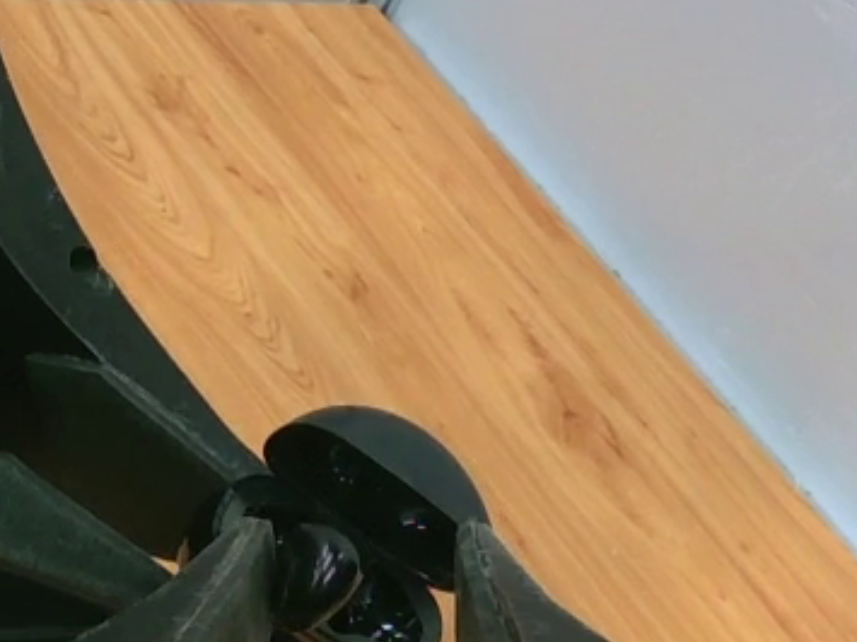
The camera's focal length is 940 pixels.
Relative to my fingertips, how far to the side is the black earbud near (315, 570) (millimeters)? 7mm left.
